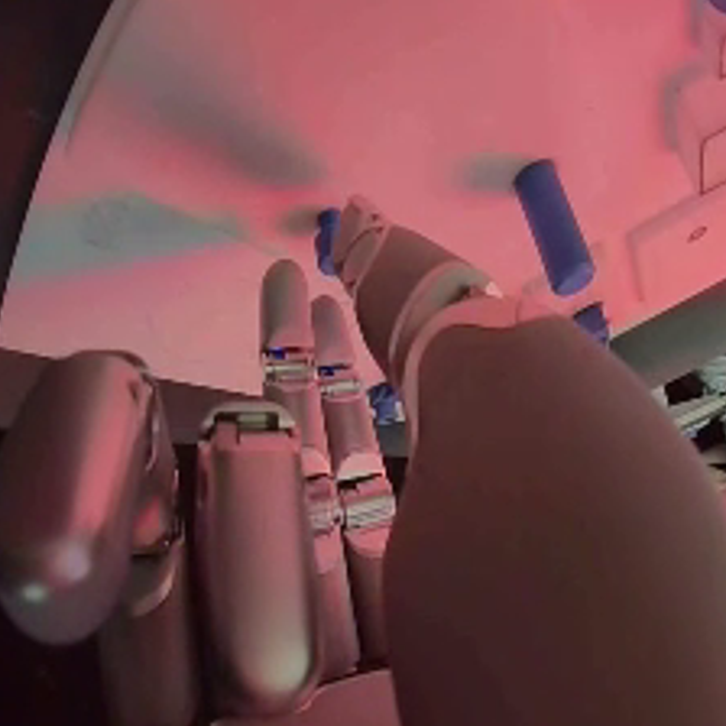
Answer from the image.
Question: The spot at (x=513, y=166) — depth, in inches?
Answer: 6.2 in

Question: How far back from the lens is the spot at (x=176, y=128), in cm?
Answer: 11.9 cm

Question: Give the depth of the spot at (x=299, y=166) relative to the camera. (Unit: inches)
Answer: 5.6 in

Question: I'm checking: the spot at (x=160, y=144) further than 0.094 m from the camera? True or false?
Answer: True

